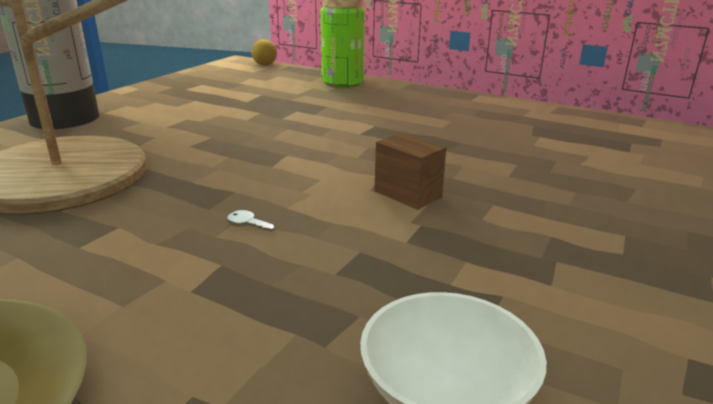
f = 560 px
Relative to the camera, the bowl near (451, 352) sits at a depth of 12 in.
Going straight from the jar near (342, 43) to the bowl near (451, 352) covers 22 in.
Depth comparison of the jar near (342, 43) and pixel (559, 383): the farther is the jar near (342, 43).
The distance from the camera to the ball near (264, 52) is 35 in.
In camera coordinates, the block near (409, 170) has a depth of 18 in.
